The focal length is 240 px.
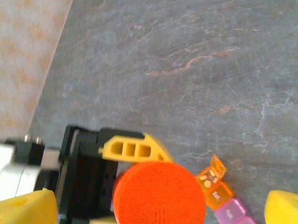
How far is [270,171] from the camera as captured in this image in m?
0.334

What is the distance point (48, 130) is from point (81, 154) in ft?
1.631

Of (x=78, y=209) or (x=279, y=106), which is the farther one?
(x=279, y=106)

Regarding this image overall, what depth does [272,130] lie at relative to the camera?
0.343 metres

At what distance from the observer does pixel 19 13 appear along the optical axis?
689 mm

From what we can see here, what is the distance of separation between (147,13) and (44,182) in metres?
0.462

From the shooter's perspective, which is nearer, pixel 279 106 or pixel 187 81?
pixel 279 106

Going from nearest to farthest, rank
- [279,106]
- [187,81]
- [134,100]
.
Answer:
[279,106]
[187,81]
[134,100]

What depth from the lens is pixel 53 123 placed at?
652mm

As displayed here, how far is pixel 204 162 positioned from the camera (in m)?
0.393

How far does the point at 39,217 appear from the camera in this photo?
8.2 centimetres

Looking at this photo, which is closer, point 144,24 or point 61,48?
point 144,24

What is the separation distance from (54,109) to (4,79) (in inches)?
7.40

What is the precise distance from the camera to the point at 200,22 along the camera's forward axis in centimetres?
44.6

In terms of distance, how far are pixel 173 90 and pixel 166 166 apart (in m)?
0.328

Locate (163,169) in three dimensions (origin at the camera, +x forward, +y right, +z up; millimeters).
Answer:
(135, 8, -33)

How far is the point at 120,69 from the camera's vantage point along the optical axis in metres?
0.544

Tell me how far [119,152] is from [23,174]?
79mm

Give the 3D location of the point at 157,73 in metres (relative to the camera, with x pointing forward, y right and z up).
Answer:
(0.483, 0.016, 0.078)

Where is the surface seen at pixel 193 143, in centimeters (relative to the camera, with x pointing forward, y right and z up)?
(41.0, 7.8, -5.4)

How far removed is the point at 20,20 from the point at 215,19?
56.6 cm

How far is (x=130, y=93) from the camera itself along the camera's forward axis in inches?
20.28

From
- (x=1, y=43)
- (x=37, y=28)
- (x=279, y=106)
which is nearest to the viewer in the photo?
(x=279, y=106)
